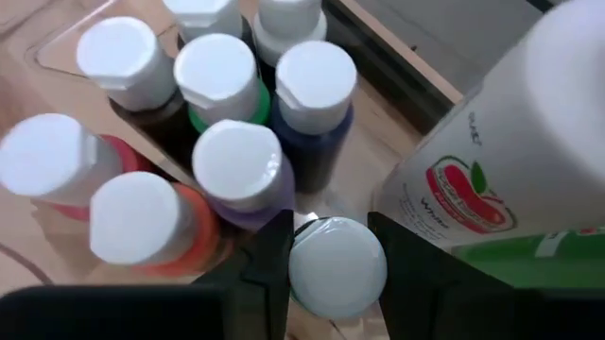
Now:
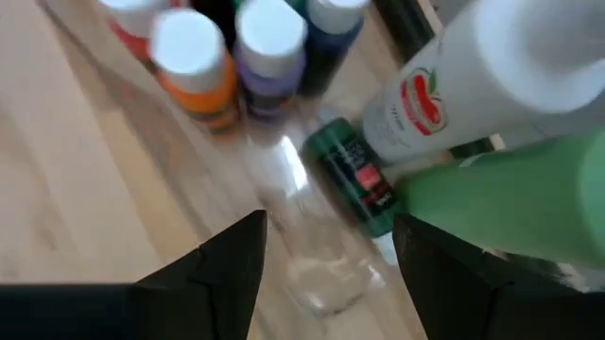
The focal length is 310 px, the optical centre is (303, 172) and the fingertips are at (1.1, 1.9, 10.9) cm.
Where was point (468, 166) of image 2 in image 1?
[552, 256]
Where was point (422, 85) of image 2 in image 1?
[461, 179]
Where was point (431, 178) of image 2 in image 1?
[496, 263]
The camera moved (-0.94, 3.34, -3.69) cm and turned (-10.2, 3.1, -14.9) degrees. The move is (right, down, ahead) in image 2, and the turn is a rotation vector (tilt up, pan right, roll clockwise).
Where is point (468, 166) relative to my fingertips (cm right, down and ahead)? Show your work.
In image 1: (552, 256)
Lens distortion: small
Corrected for the turn = (552, 256) rotated by (10.2, -3.1, 14.9) degrees = (495, 251)
Shift in y = 251 - 166 = 85 px
Pixels from centre = 251 - 172 = 79 px
Depth = (focal length * move down - pixels from centre * move ahead) / shift = (310 * 3.34 - 79 * (-3.69)) / 85 = (1035.4 - (-291.51)) / 85 = 1326.91 / 85 = 15.6 cm
Right of the camera = (x - centre x) * depth / focal length = (468 - 303) * 15.6 / 310 = 8.3 cm
Down from the camera = (y - centre y) * depth / focal length = (166 - 172) * 15.6 / 310 = -0.3 cm
From the fingertips = (right, down, depth) - fingertips = (8.3, -0.3, 15.6) - (1.1, 1.9, 10.9) = (7.2, -2.2, 4.7) cm
Would closing now pinch that exact spot? no
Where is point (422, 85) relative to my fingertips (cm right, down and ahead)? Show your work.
In image 1: (461, 179)
Lens distortion: small
Corrected for the turn = (461, 179) rotated by (10.2, -3.1, 14.9) degrees = (441, 162)
Shift in y = 162 - 85 = 77 px
Pixels from centre = 162 - 172 = -10 px
Depth = (focal length * move down - pixels from centre * move ahead) / shift = (310 * 3.34 - (-10) * (-3.69)) / 77 = (1035.4 - 36.9) / 77 = 998.5 / 77 = 13.0 cm
Right of the camera = (x - centre x) * depth / focal length = (422 - 303) * 13.0 / 310 = 5.0 cm
Down from the camera = (y - centre y) * depth / focal length = (85 - 172) * 13.0 / 310 = -3.6 cm
From the fingertips = (right, down, depth) - fingertips = (5.0, -3.6, 13.0) - (1.1, 1.9, 10.9) = (3.9, -5.5, 2.1) cm
Would closing now pinch that exact spot? no
